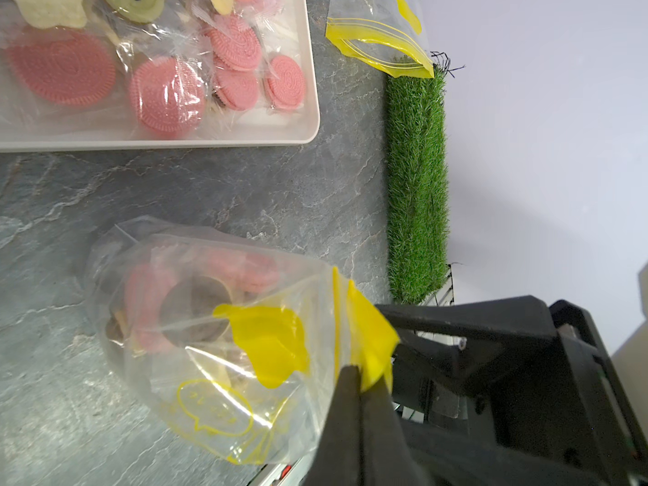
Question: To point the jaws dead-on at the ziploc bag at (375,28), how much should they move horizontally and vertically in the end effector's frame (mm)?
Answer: Jog 27 mm to the right and 102 mm up.

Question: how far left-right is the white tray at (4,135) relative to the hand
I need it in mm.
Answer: Maybe 173 mm to the left.

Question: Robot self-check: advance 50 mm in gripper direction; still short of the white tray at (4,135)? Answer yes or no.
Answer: yes

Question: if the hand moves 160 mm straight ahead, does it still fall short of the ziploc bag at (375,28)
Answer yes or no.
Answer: yes

